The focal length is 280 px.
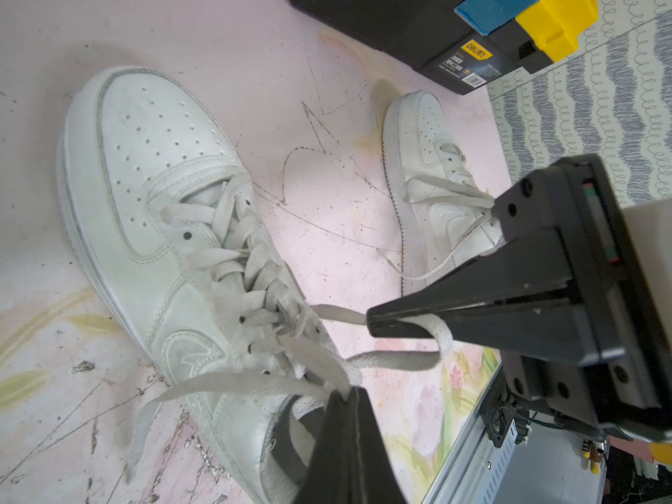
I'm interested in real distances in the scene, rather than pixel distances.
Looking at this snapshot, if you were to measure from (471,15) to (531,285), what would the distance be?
0.30 meters

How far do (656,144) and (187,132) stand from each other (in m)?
0.70

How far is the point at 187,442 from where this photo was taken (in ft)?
0.67

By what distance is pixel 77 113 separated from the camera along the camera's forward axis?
0.497ft

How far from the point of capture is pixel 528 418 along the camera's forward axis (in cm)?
49.0

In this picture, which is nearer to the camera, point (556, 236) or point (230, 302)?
point (556, 236)

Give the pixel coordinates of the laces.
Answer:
[386,360]

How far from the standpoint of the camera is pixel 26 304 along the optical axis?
0.16m

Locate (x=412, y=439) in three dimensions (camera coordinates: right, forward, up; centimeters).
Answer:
(9.2, 33.5, -20.7)

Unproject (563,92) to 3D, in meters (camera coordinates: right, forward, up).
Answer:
(0.435, 0.513, 0.285)

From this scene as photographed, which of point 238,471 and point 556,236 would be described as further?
point 238,471

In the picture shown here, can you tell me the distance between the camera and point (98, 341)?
179 mm

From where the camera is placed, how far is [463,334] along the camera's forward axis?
112mm

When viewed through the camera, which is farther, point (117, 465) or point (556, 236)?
point (117, 465)

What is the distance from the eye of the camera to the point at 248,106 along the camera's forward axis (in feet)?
0.81

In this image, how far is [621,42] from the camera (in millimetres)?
435

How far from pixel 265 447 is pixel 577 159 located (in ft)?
0.59

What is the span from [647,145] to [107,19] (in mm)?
740
